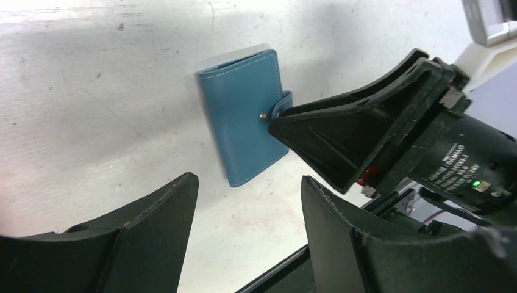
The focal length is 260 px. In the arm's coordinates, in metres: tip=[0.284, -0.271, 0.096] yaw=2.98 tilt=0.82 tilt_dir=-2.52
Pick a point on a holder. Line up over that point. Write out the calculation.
Holder: at (244, 116)
Going straight down, the gripper lands at: (187, 141)
Gap right in the image ≈ 0.045 m
Gap up in the image ≈ 0.017 m
Image right, in the arm's axes = (cos(yaw), sin(yaw)) = (cos(2.98), sin(2.98)) = (-0.987, 0.161)
Image up, in the arm's axes = (-sin(yaw), cos(yaw)) = (-0.161, -0.987)
Move = gap right · image right + gap up · image up = 0.045 · (-0.987, 0.161) + 0.017 · (-0.161, -0.987) = (-0.047, -0.010) m
New position = tip + move = (0.284, -0.271) + (-0.047, -0.010) = (0.237, -0.281) m
Distance to move = √((-0.047)² + (-0.010)²) = 0.048 m
Lined up to begin with (within 0.02 m)? 0.048 ≥ 0.02, so no
